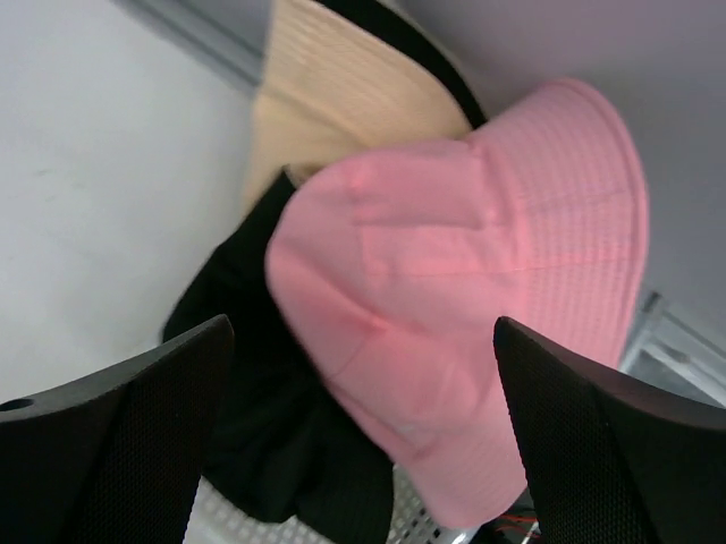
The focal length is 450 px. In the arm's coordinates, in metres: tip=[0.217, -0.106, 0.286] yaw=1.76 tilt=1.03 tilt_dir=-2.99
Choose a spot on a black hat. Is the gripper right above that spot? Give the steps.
Black hat: at (261, 397)
Going straight down, the gripper lands at: (352, 333)
Error right in the image ≈ -0.067 m
Error up in the image ≈ -0.045 m
Image right, in the arm's axes = (cos(yaw), sin(yaw)) = (cos(1.76), sin(1.76)) = (-0.188, 0.982)
Image up, in the arm's axes = (-sin(yaw), cos(yaw)) = (-0.982, -0.188)
Move = error right × image right + error up × image up = -0.067 × (-0.188, 0.982) + (-0.045) × (-0.982, -0.188) = (0.057, -0.057) m
New position = tip + move = (0.217, -0.106) + (0.057, -0.057) = (0.274, -0.163) m
Length of the move = √(0.057² + (-0.057)²) = 0.081 m
Lined up (within 0.02 m)? 0.081 ≥ 0.02, so no
